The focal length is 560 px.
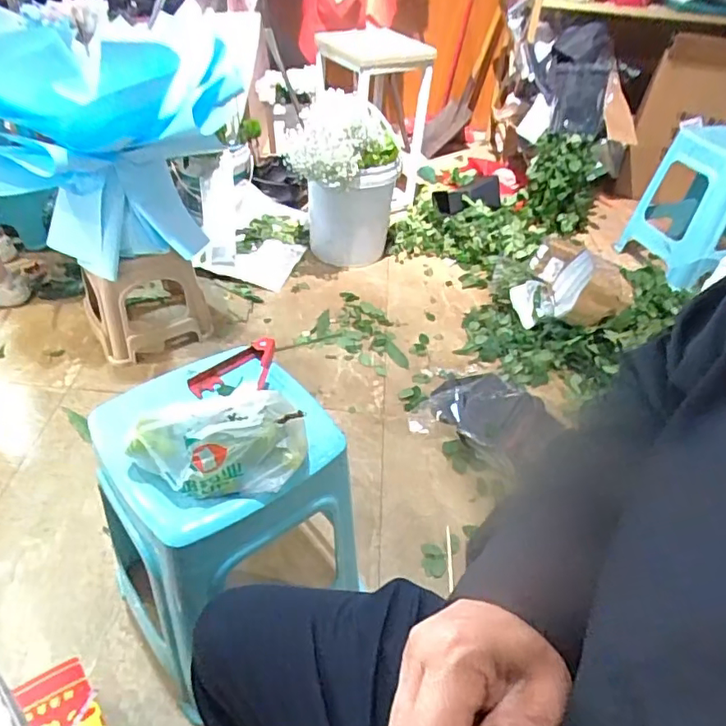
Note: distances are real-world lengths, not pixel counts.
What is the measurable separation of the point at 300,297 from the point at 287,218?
1.421 ft

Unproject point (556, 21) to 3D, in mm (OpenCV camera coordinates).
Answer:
(712, -1257, 2061)

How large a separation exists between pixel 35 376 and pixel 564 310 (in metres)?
1.359

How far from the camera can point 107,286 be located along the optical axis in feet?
4.285

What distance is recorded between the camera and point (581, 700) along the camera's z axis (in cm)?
24.1

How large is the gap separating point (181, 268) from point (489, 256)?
1001mm

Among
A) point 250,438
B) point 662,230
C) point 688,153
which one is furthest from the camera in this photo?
point 662,230

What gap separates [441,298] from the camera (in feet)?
5.636

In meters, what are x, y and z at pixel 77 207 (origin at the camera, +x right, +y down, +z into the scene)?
(-0.622, -0.339, 1.220)

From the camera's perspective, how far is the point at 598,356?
144.1 cm

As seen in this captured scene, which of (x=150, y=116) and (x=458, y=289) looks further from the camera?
(x=458, y=289)

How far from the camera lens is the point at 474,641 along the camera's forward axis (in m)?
0.251

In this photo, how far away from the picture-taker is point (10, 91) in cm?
104.2

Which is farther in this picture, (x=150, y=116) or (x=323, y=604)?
(x=150, y=116)

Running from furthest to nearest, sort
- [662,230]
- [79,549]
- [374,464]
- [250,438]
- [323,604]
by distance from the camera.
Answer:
[662,230]
[374,464]
[79,549]
[250,438]
[323,604]

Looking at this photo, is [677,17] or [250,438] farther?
[677,17]

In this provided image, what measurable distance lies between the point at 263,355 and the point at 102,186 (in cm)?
66.4

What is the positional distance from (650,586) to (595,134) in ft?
6.838

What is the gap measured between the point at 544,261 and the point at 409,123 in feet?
4.006

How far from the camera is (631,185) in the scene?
2.161m

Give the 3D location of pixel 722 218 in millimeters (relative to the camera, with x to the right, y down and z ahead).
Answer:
(1112, -446, 1732)

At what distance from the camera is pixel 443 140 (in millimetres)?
2452

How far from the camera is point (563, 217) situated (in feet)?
6.644
